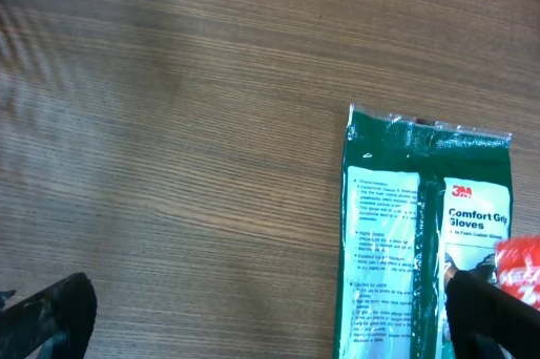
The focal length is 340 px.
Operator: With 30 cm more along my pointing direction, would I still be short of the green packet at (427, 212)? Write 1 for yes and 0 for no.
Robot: 0
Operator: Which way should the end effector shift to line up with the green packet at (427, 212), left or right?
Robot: Right
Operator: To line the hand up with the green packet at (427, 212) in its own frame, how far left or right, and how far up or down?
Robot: Right by 10.7 cm and down by 5.8 cm
